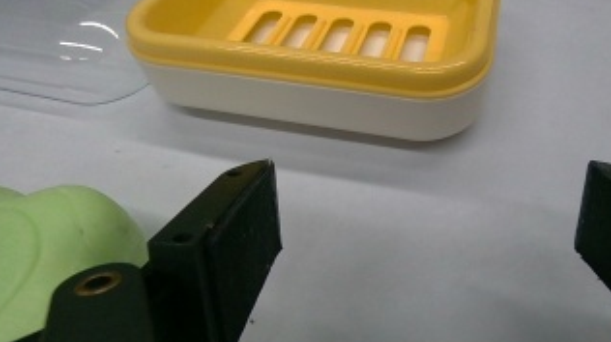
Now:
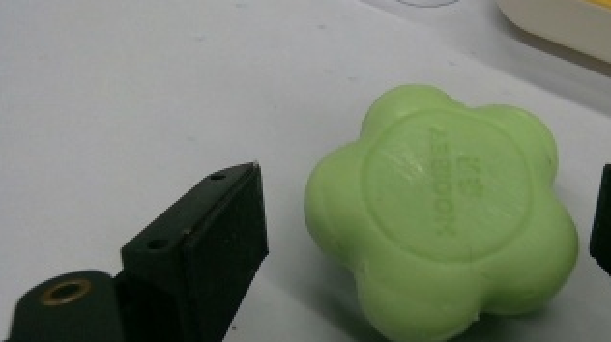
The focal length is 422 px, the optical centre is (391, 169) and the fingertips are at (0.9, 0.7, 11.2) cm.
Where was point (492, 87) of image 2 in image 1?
[151, 165]
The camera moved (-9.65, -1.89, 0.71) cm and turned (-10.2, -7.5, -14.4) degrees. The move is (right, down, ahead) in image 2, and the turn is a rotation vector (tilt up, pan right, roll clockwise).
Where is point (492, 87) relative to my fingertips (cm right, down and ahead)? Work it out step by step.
Same point in image 1: (151, 165)
Lens distortion: small
Without the rotation = (151, 165) rotated by (10.2, 7.5, 14.4) degrees = (231, 41)
Shift in x = 231 - 492 = -261 px
Pixels from centre = 231 - 391 = -160 px
Depth = (focal length × move right - pixels from centre × move ahead) / shift = (422 × (-9.65) - (-160) × 0.71) / (-261) = (-4072.3 - (-113.6)) / (-261) = -3958.7 / (-261) = 15.2 cm
Right of the camera = (x - centre x) × depth / focal length = (492 - 391) × 15.2 / 422 = 3.6 cm
Down from the camera = (y - centre y) × depth / focal length = (87 - 169) × 15.2 / 422 = -3.0 cm
Offset = (right, down, depth) - fingertips = (3.6, -3.0, 15.2) - (0.9, 0.7, 11.2) = (2.7, -3.7, 4.0) cm
Is that point where the fingertips would close? no
